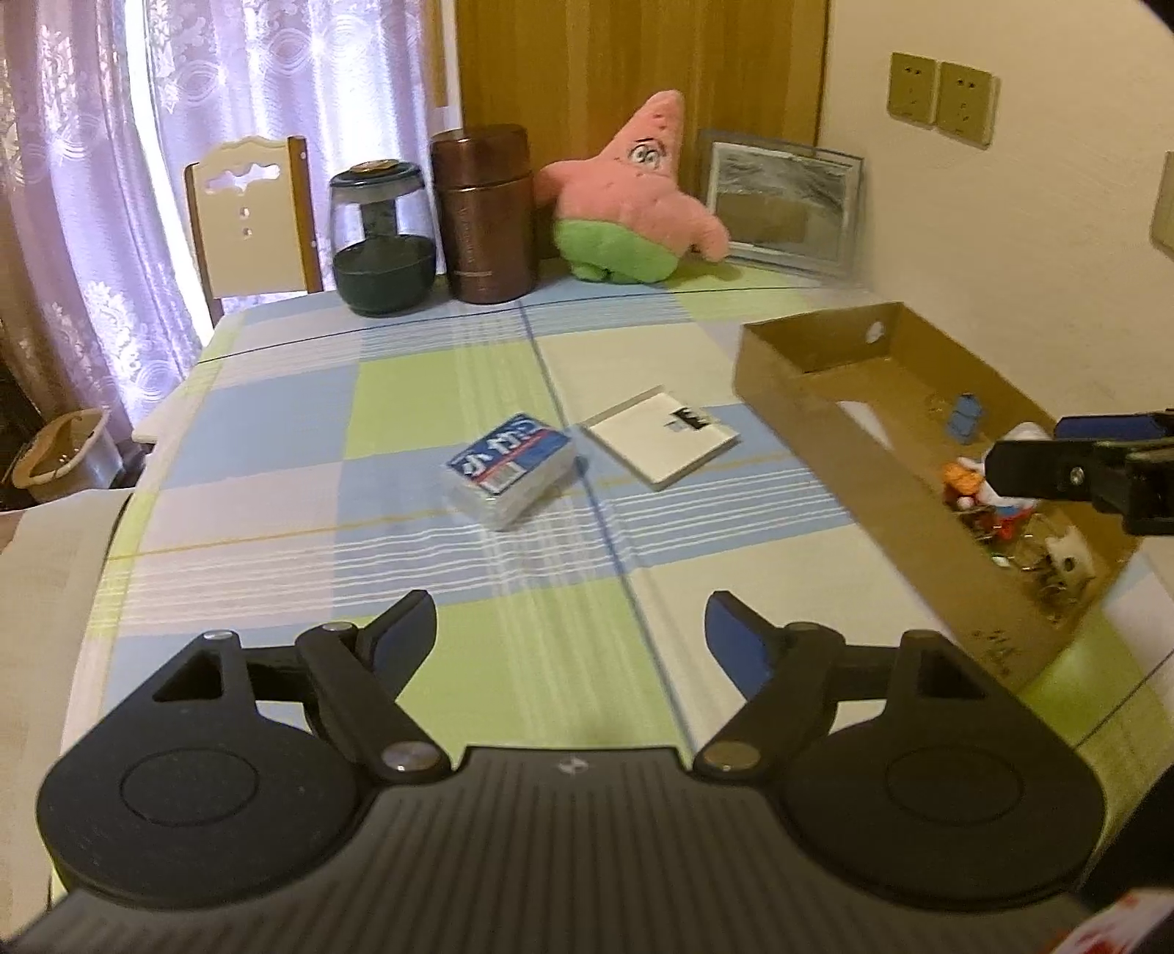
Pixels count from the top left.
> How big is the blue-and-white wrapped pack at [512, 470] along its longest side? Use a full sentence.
The estimated length of the blue-and-white wrapped pack at [512, 470] is 8.3 centimeters.
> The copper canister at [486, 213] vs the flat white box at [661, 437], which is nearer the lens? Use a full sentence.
Depth-wise, of the copper canister at [486, 213] and the flat white box at [661, 437], the nearer is the flat white box.
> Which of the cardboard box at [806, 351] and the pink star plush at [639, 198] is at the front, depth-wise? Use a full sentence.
Between the cardboard box at [806, 351] and the pink star plush at [639, 198], the one more in the foreground is the cardboard box.
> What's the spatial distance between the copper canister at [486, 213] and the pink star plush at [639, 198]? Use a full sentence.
The actual distance between the copper canister at [486, 213] and the pink star plush at [639, 198] is close to 16.2 centimeters.
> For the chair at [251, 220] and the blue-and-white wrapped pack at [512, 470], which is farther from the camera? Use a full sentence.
Of the chair at [251, 220] and the blue-and-white wrapped pack at [512, 470], the more remote from the camera is the chair.
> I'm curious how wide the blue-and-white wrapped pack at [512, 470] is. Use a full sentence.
The width of the blue-and-white wrapped pack at [512, 470] is 5.7 centimeters.
